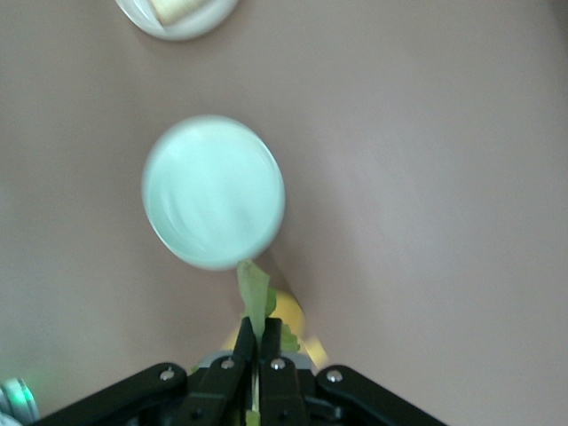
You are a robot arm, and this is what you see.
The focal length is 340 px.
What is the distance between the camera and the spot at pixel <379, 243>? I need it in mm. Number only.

456

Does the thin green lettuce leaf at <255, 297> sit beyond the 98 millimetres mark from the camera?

Yes.

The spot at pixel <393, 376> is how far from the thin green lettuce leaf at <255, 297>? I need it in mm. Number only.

389

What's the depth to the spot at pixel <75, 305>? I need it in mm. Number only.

540

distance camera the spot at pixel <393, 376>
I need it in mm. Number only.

460

